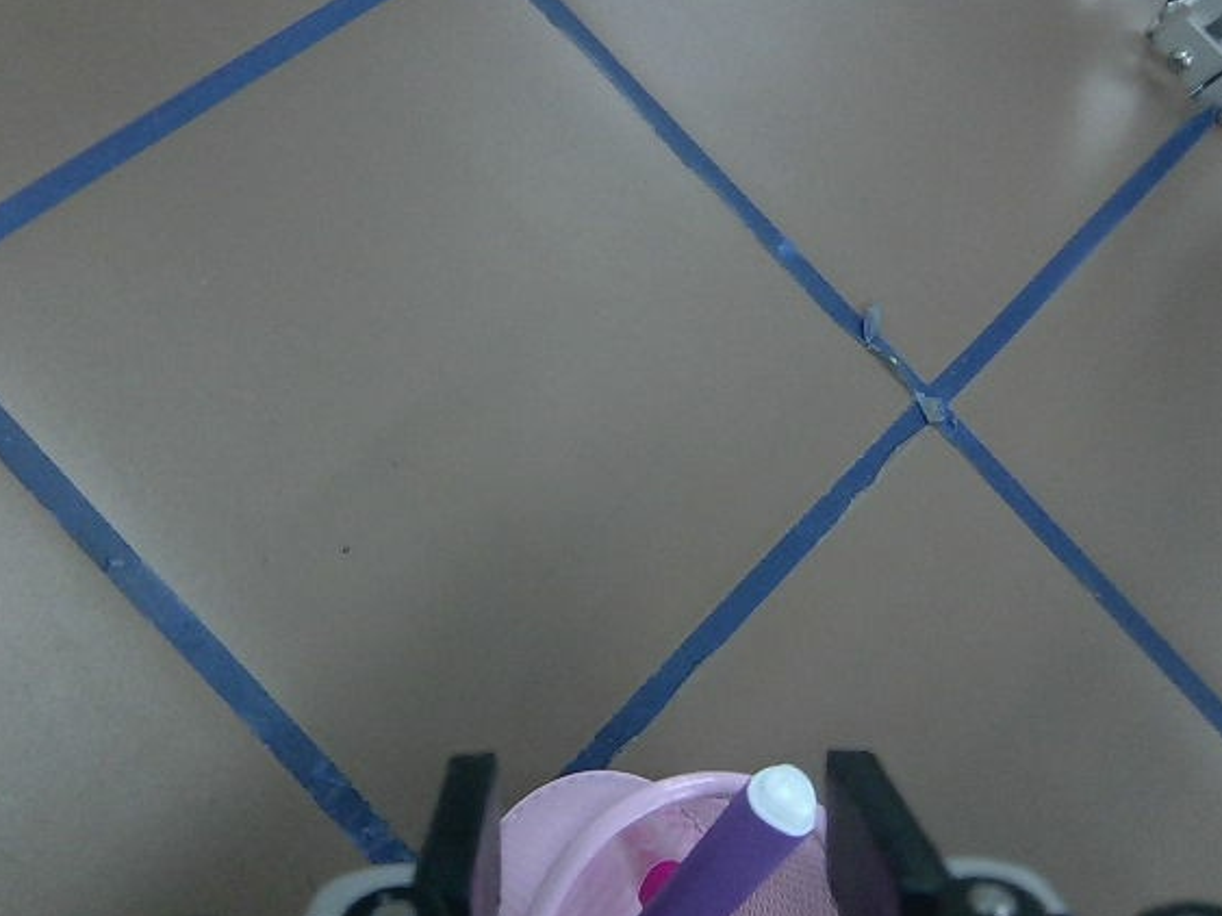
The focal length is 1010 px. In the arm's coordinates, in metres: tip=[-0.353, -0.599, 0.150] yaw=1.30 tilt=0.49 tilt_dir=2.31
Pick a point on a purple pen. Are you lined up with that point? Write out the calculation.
Purple pen: at (773, 810)
Where the gripper would land: (493, 783)
Offset right in the picture ≈ 0.036 m
Offset up in the picture ≈ -0.003 m
Picture right, in the arm's axes = (cos(yaw), sin(yaw)) = (cos(1.30), sin(1.30)) = (0.267, 0.964)
Picture up, in the arm's axes = (-sin(yaw), cos(yaw)) = (-0.964, 0.267)
Move = offset right · picture right + offset up · picture up = 0.036 · (0.267, 0.964) + (-0.003) · (-0.964, 0.267) = (0.013, 0.034) m
Goal = tip + move = (-0.353, -0.599) + (0.013, 0.034) = (-0.340, -0.565) m
Length of the move = √(0.013² + 0.034²) = 0.036 m
Lined up (within 0.02 m)? 0.036 ≥ 0.02, so no
